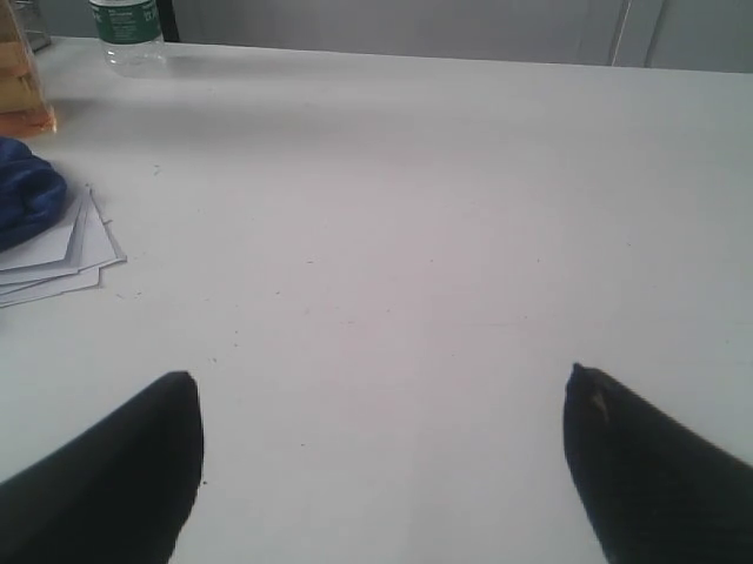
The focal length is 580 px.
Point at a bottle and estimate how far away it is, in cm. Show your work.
Location: (130, 29)
Edges: (102, 40), (160, 30)
Size in the image = √((160 − 102)² + (40 − 30)²) = 59 px
Physical size ≈ 5.7 cm
Depth = focal length × physical size ÷ size in the image = 580 × 5.7 ÷ 59 = 56.0 cm
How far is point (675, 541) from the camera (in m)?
0.080
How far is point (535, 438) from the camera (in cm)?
25.8
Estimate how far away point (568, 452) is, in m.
0.118
